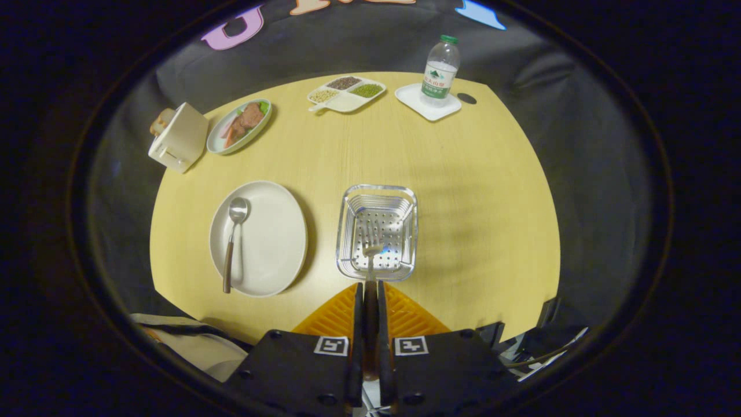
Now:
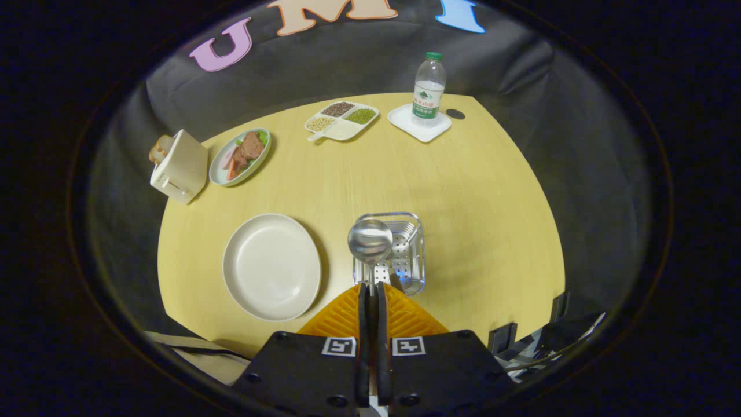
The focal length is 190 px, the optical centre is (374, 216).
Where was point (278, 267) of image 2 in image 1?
[264, 238]
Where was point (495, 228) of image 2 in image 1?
[495, 217]
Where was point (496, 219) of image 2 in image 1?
[497, 208]
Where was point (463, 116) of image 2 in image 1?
[474, 101]
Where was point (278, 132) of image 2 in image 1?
[280, 102]
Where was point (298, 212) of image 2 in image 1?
[291, 181]
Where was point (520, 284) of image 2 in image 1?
[514, 279]
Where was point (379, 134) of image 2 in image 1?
[384, 109]
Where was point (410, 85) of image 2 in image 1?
[422, 65]
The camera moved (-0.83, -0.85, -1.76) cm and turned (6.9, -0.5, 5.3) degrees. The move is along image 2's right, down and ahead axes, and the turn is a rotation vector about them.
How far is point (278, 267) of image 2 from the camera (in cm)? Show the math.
Match in image 1: (264, 238)
Lens distortion: too large to triangulate
Depth ≈ 28.3 cm
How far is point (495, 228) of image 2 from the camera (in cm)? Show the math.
Match in image 1: (495, 217)
Lens distortion: too large to triangulate
Depth ≈ 28.3 cm
